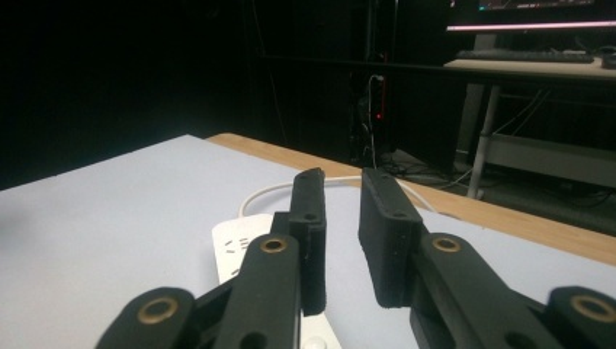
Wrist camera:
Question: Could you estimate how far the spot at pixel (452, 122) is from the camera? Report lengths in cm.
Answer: ~175 centimeters

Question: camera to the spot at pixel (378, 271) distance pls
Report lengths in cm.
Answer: ~8 centimeters

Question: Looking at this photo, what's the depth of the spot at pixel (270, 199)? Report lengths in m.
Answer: ~0.44 meters

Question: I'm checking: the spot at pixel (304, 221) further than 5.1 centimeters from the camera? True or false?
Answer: True

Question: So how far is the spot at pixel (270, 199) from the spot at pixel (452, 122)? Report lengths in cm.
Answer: ~160 centimeters

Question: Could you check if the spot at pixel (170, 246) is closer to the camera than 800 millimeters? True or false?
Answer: True

